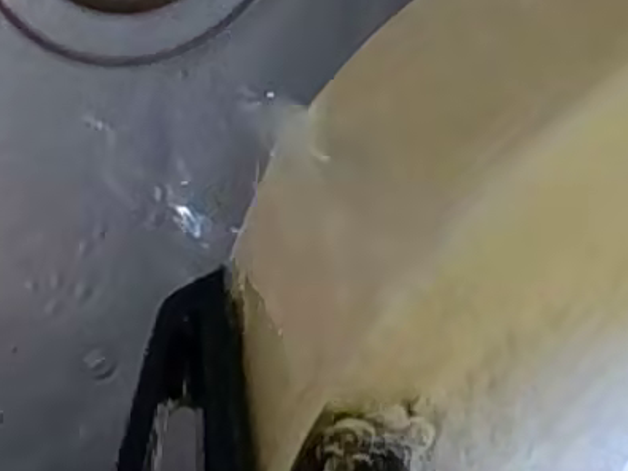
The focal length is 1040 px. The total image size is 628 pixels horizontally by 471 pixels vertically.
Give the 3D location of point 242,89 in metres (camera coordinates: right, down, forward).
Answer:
(-0.025, -0.049, 0.364)

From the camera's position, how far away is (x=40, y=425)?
1.268 ft

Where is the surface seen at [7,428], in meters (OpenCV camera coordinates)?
(-0.117, 0.073, 0.377)

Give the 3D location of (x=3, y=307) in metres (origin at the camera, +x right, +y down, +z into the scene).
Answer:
(-0.108, 0.025, 0.350)

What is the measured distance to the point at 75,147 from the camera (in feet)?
1.100

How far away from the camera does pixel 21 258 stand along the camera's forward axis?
0.345 m

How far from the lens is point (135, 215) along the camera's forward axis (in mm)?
364

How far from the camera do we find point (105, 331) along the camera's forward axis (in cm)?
38.4

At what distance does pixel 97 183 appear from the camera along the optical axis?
0.347 meters

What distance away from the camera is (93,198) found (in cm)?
34.9

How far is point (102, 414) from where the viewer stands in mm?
404

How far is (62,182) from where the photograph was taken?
34.0 centimetres
